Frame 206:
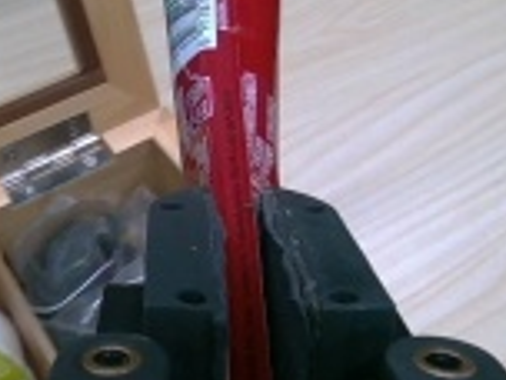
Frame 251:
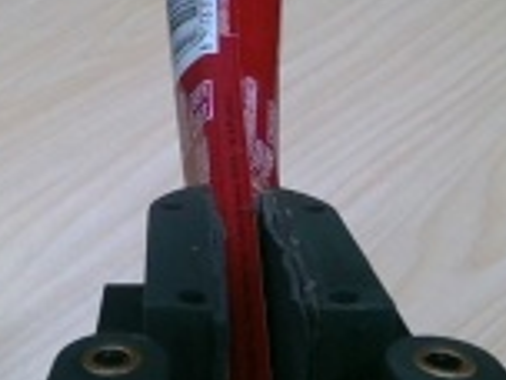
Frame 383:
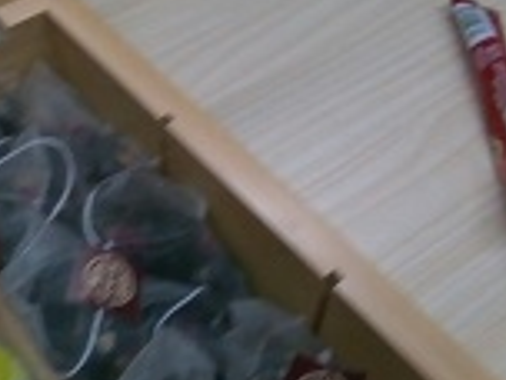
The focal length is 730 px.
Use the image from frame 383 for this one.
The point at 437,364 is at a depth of 16.7 cm.
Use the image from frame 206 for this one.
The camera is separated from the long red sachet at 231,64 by 11.6 cm.
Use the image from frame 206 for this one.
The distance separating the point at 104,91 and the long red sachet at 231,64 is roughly 14.8 cm.
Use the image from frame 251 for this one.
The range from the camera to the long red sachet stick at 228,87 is 11.6 cm.
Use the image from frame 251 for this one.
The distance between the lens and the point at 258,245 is 10.4 cm.
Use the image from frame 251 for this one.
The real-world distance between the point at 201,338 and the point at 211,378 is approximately 0.5 cm.
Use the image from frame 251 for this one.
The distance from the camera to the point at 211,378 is 7.9 cm.
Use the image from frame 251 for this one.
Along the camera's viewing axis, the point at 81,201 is 28.8 cm out.
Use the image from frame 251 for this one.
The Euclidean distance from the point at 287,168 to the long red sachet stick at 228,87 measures 19.2 cm.
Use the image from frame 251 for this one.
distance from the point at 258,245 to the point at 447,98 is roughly 25.6 cm
